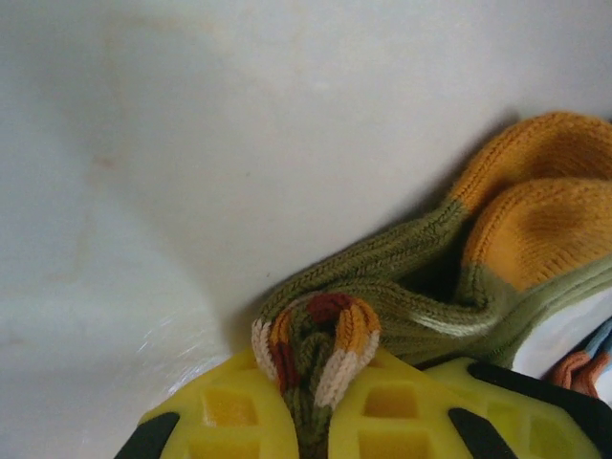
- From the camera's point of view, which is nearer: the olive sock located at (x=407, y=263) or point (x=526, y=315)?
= olive sock located at (x=407, y=263)
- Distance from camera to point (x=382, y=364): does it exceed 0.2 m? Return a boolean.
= False
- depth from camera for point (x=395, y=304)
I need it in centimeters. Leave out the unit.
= 8.5
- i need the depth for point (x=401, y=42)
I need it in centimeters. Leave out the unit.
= 6.1
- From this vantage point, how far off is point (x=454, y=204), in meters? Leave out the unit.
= 0.087
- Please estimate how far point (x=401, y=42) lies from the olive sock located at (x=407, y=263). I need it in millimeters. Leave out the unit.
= 48
